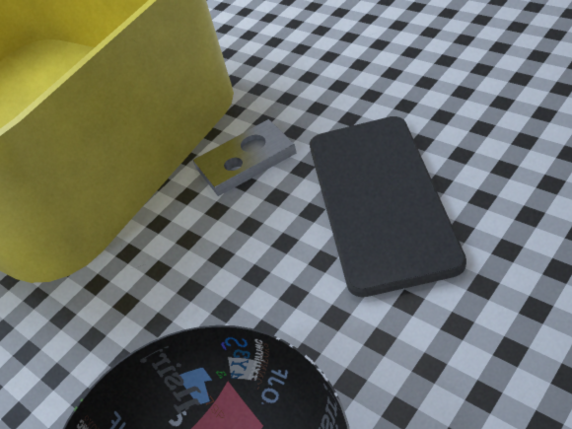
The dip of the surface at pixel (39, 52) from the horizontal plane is 0°.
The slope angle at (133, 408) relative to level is 59°.
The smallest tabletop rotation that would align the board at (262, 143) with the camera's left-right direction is 31°.
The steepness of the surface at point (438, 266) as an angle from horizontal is 1°.
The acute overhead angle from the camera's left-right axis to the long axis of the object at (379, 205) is 81°.
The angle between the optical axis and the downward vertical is 44°.
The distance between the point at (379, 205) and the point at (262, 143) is 12cm.
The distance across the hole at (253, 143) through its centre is 2cm.
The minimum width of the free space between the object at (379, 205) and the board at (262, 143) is 1cm.
